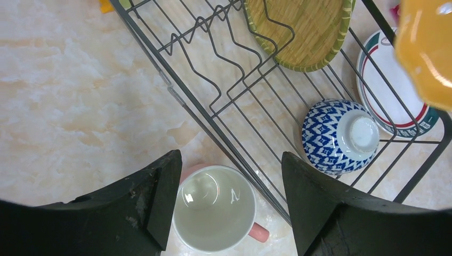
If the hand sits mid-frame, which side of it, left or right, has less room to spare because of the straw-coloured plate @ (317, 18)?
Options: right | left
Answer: right
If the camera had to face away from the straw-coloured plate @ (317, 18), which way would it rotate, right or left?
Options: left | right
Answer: left
